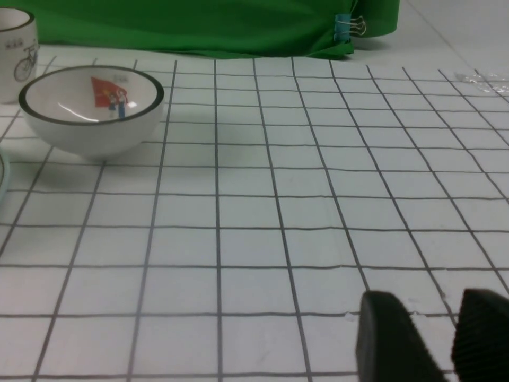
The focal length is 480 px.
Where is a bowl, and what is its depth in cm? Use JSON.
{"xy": [91, 106], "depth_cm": 43.9}
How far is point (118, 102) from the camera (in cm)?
44.4
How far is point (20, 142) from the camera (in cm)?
43.6
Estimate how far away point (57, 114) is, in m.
0.416
